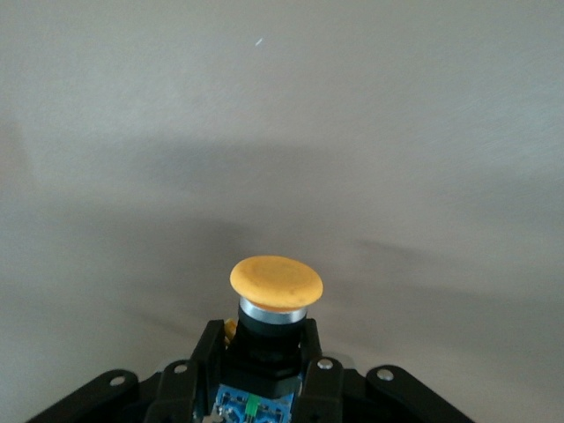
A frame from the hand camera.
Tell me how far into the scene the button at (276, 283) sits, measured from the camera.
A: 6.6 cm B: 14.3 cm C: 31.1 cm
B: 14.3 cm
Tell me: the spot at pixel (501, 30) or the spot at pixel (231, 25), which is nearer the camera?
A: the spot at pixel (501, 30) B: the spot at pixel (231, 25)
A: the spot at pixel (501, 30)
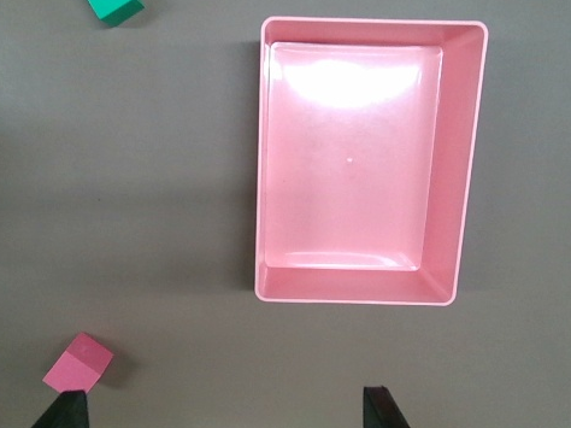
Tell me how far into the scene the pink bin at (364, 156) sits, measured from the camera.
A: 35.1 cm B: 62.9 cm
B: 62.9 cm
